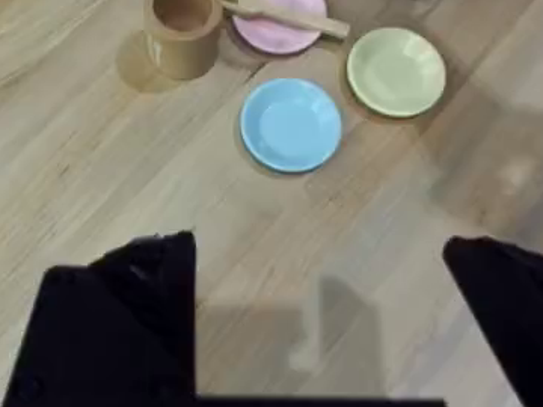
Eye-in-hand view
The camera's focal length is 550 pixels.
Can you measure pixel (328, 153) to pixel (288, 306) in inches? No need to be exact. 5 inches
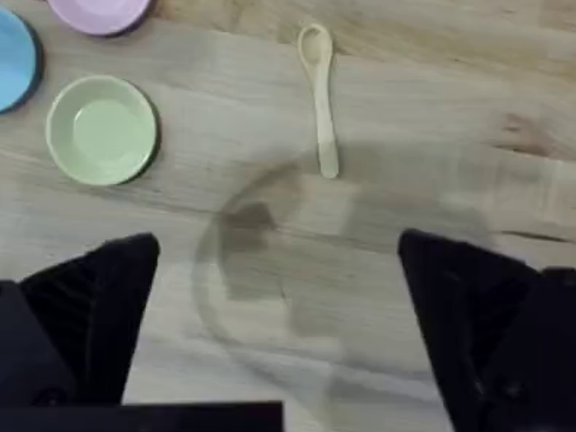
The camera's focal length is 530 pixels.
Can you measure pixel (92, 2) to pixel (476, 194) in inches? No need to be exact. 12 inches
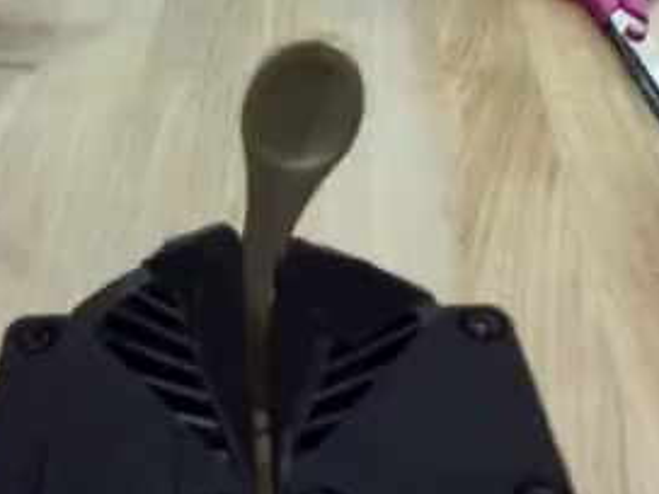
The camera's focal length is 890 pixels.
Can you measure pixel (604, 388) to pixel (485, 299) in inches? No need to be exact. 2 inches
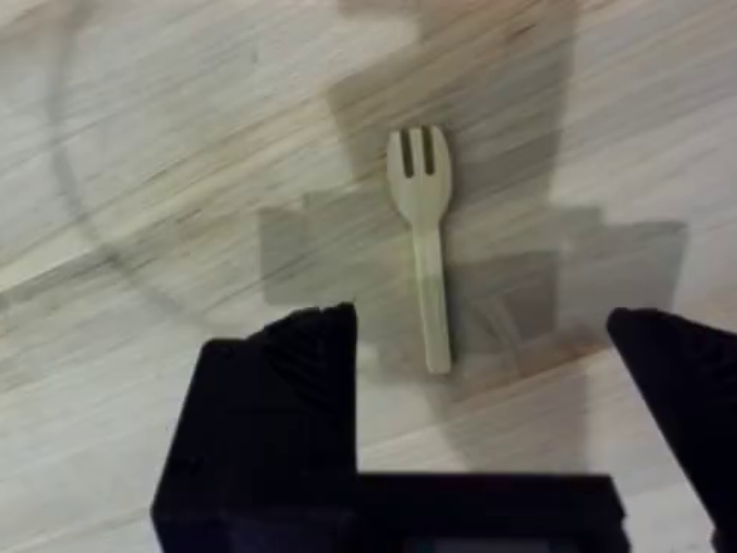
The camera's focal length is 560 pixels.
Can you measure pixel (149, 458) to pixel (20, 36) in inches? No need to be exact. 8 inches
